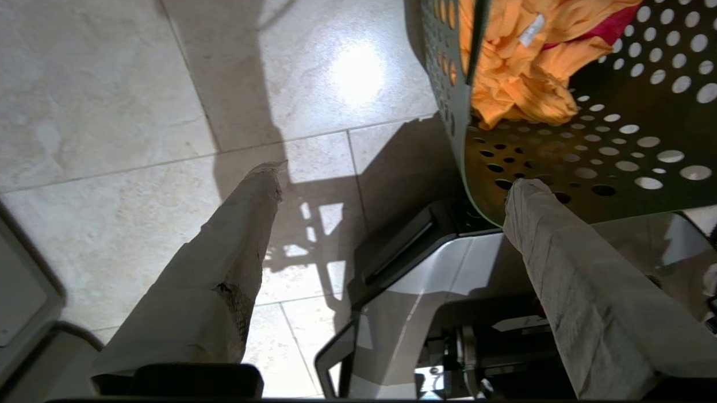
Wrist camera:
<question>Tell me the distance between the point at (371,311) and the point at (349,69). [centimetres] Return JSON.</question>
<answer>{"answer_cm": 34.7}</answer>
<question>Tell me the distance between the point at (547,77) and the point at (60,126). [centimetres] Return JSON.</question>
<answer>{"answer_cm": 68.9}</answer>
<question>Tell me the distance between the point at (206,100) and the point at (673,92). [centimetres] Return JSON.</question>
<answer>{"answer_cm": 56.8}</answer>
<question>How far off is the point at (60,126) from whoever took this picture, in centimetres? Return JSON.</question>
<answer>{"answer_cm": 56.2}</answer>
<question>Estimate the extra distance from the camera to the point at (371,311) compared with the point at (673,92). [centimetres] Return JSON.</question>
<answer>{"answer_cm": 10.7}</answer>
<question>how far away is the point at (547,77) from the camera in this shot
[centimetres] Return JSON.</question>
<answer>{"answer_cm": 44.0}</answer>
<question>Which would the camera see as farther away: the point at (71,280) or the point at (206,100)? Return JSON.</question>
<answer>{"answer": "point at (71,280)"}</answer>
